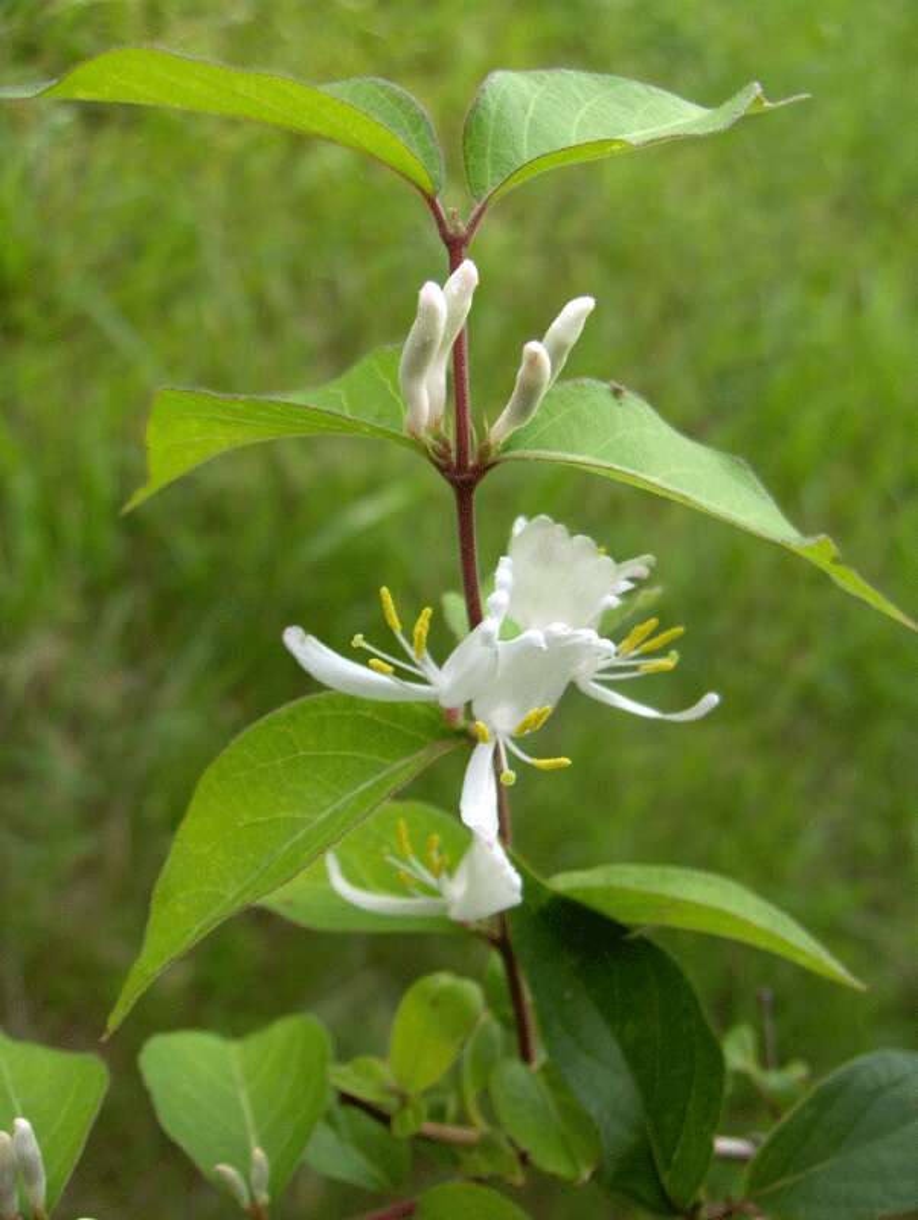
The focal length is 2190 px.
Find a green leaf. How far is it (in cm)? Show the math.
Position in the image: (276, 813)
Endpoints: (109, 1020), (407, 703)
Span in the image = sqrt((407 - 109)^2 + (1020 - 703)^2) = 435 px
True span ≈ 4.0 cm
Distance from the camera = focal length * true span / span in the image = 2190 * 4.0 / 435 = 20.1 cm
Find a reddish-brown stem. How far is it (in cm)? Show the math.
Position in the image: (470, 583)
Endpoints: (439, 205), (525, 1059)
Span in the image = sqrt((525 - 439)^2 + (1059 - 205)^2) = 858 px
True span ≈ 8.2 cm
Distance from the camera = focal length * true span / span in the image = 2190 * 8.2 / 858 = 20.9 cm
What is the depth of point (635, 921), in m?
0.226
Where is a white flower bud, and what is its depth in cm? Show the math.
Position in the image: (452, 330)
Endpoints: (430, 426), (467, 258)
Span in the image = sqrt((467 - 430)^2 + (426 - 258)^2) = 172 px
True span ≈ 1.6 cm
Distance from the camera = focal length * true span / span in the image = 2190 * 1.6 / 172 = 20.4 cm
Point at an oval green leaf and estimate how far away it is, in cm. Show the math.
Position in the image: (671, 471)
Endpoints: (543, 404), (915, 624)
Span in the image = sqrt((915 - 543)^2 + (624 - 404)^2) = 432 px
True span ≈ 4.1 cm
Distance from the camera = focal length * true span / span in the image = 2190 * 4.1 / 432 = 20.8 cm
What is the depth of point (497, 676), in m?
0.206
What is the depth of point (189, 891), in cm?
19.8
